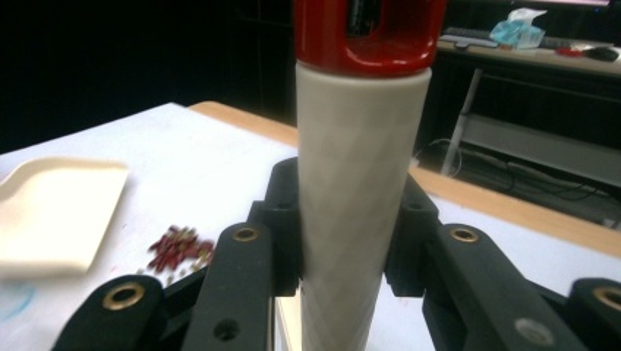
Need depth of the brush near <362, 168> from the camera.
2.5 in
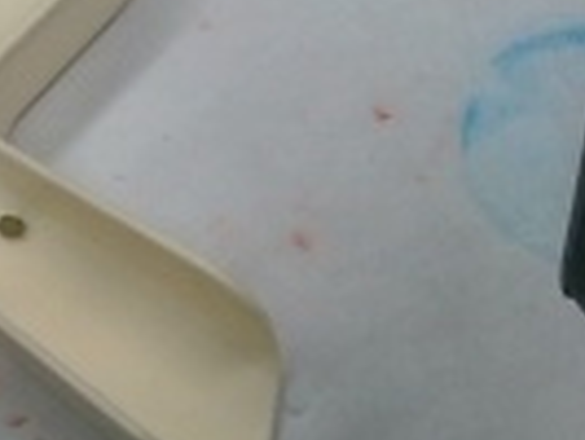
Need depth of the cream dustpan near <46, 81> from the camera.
7.2 in
